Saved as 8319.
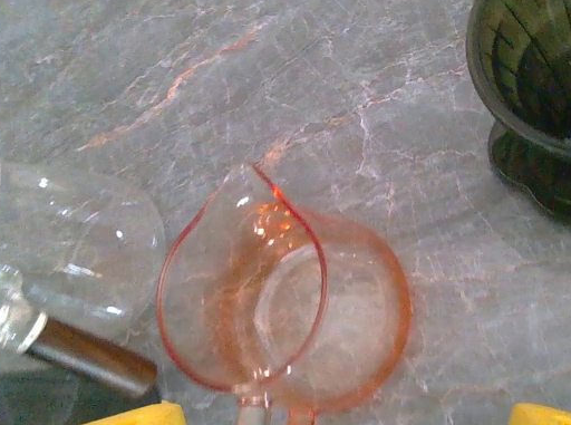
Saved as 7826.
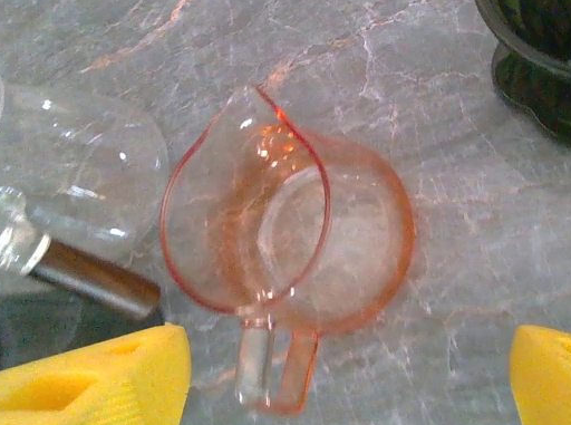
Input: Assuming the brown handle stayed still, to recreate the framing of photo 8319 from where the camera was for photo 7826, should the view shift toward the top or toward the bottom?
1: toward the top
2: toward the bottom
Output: 1
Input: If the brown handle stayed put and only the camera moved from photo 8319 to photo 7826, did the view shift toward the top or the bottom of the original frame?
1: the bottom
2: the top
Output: 1
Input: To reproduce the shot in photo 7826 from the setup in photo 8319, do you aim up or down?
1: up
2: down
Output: 2
